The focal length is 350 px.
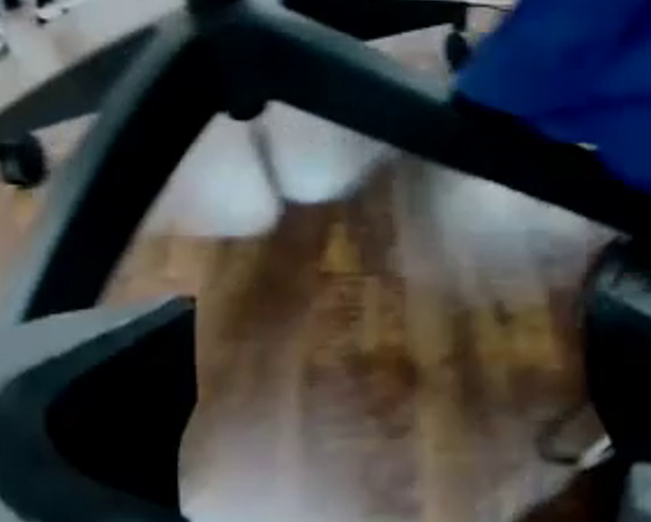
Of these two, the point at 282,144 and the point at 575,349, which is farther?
the point at 282,144

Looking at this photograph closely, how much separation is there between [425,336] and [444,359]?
1.9cm

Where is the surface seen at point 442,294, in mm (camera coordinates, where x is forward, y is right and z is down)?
(241, 79, 26)

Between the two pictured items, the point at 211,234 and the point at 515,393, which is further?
the point at 211,234

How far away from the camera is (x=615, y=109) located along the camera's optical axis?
0.290 ft

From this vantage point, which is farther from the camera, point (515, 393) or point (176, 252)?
point (176, 252)

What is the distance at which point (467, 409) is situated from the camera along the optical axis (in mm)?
200

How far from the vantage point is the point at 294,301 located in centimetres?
25.9

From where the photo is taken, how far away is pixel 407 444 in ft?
0.650

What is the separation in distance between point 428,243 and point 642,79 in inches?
7.69

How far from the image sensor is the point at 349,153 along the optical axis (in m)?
0.330

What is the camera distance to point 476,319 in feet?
0.740

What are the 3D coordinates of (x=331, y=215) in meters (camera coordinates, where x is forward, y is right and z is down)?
(0.295, 0.004, -0.037)

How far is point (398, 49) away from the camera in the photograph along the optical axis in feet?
1.420

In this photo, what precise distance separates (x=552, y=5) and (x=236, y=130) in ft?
1.170

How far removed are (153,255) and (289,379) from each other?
0.521 ft

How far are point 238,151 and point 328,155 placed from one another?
0.327ft

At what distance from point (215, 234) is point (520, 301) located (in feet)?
0.799

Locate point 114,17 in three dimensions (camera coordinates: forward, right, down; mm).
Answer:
(750, -619, -598)

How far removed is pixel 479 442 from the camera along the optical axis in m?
0.190

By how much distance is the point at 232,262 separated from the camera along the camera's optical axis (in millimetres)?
286
